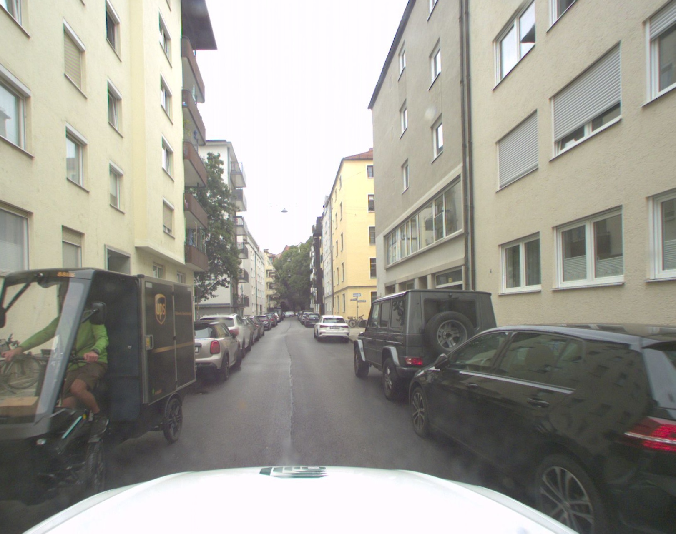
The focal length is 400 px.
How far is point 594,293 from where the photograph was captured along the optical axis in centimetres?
827

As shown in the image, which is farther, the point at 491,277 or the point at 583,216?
the point at 491,277

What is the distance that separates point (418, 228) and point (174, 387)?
15.2 meters

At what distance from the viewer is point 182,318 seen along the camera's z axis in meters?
5.07

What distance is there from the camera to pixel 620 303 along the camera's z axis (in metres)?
7.65

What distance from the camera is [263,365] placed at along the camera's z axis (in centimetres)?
1156

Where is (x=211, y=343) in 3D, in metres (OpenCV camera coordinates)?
(-2.96, 1.75, 8.92)

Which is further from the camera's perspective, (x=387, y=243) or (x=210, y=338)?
(x=387, y=243)

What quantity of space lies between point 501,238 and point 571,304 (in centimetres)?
318

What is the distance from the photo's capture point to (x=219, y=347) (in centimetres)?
904

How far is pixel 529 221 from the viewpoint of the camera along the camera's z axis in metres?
10.4

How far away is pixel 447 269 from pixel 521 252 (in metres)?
4.20

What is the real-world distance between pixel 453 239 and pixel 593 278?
644cm

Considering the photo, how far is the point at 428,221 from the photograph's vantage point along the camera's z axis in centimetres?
2196

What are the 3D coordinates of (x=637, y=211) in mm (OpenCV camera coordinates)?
(4809, -820, 7452)

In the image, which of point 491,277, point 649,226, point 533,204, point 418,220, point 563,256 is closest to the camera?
point 649,226

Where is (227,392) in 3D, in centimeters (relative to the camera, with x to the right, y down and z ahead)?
(-221, 247, 758)

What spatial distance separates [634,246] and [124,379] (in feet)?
26.3

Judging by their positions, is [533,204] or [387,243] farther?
[387,243]

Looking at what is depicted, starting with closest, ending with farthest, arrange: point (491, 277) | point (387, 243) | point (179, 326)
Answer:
1. point (179, 326)
2. point (491, 277)
3. point (387, 243)

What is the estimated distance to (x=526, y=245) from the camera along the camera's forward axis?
11.3 meters

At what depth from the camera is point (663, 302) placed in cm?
688

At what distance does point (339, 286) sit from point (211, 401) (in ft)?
133
